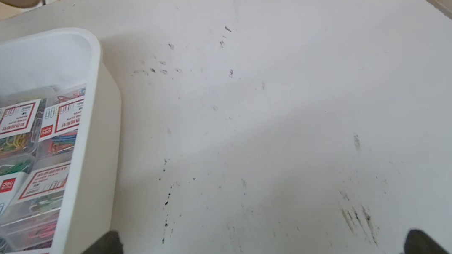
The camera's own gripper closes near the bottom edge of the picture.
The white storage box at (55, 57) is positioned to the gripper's left.
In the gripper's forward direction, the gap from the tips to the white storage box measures 7.9 inches.
